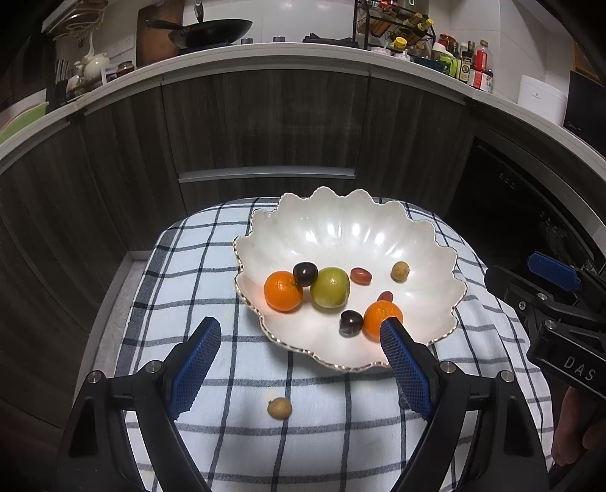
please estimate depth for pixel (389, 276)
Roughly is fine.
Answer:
32 centimetres
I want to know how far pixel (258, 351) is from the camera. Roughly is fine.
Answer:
24 centimetres
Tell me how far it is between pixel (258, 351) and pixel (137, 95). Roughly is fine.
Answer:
76 centimetres
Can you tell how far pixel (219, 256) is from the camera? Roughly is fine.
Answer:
33 centimetres
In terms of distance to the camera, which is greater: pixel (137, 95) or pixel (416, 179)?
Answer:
Pixel (416, 179)
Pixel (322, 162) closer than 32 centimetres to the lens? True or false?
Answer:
False
